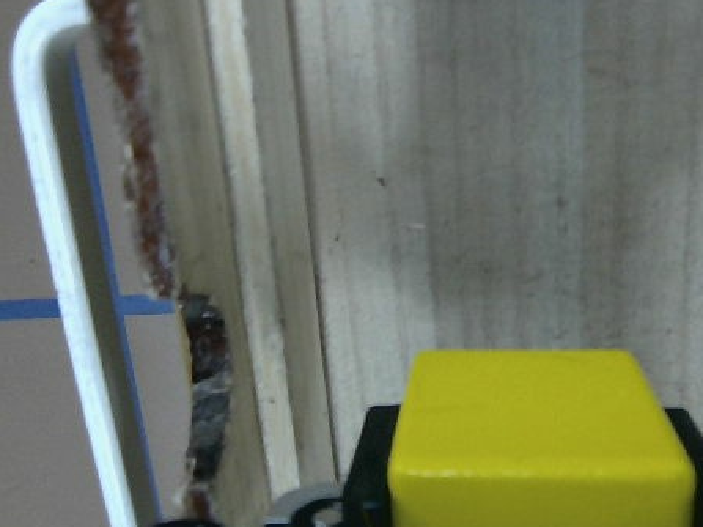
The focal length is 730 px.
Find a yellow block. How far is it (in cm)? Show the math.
Location: (540, 469)
Opposite edges: (389, 469), (692, 469)
Size in the image = 692 - 389 = 303 px
Real size ≈ 4.8 cm
Depth = focal length × real size / size in the image = 730 × 4.8 / 303 = 11.6 cm
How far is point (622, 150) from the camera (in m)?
0.205
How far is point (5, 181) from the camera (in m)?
0.328
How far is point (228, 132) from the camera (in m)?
0.163
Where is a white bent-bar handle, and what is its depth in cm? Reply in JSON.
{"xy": [51, 29], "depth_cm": 16.2}
